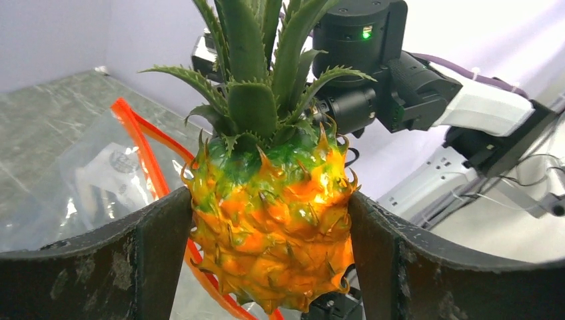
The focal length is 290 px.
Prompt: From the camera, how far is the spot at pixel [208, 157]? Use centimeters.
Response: 13.7 cm.

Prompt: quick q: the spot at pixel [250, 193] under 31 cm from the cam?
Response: Yes.

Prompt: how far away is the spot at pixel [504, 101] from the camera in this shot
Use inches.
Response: 13.5 in.

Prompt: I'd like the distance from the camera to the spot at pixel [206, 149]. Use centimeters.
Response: 14.0 cm.

